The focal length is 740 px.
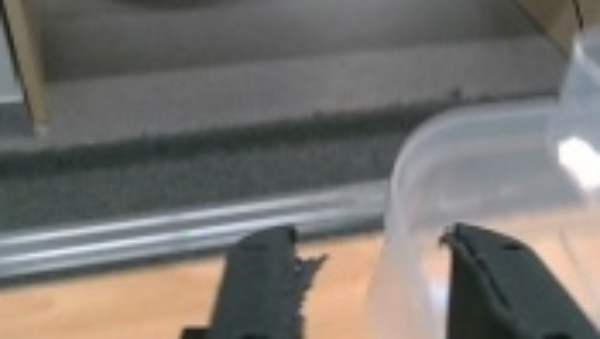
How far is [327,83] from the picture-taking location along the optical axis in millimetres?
1510

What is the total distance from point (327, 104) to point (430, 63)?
10.67 inches

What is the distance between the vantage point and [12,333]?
0.320m

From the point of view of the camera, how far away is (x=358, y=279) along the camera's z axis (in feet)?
1.177

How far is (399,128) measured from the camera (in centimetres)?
141.9

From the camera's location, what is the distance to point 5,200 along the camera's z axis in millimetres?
1212

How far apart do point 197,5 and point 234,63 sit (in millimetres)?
247

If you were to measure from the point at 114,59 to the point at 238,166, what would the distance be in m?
0.405

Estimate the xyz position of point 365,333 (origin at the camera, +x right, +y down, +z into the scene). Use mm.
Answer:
(30, 75, 334)

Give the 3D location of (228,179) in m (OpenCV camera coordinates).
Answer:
(-0.124, 0.020, 1.287)

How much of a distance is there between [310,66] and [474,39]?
1.294 feet

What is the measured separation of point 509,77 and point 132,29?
80.3cm

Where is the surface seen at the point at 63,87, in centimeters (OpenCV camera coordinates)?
(-45.5, -15.5, 144.6)

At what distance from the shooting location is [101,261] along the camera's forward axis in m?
1.121

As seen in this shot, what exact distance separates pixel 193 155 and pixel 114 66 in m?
0.315

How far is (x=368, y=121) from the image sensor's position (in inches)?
56.32

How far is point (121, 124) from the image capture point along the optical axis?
1.376 m

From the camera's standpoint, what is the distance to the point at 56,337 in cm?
32.1
